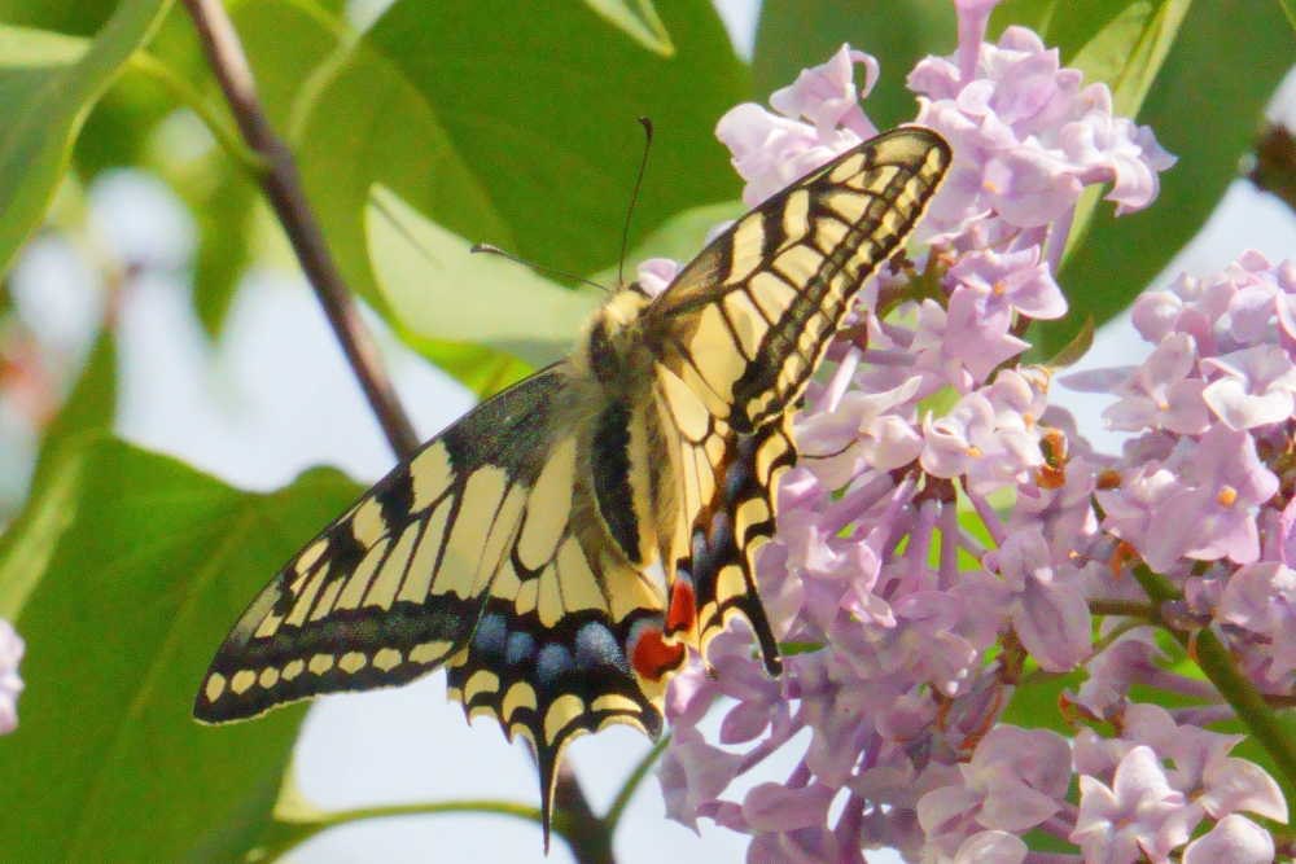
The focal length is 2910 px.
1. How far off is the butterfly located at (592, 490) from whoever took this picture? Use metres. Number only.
0.219
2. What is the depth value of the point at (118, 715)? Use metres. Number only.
0.249
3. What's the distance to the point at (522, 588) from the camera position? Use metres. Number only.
0.221
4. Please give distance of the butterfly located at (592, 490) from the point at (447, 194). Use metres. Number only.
0.049
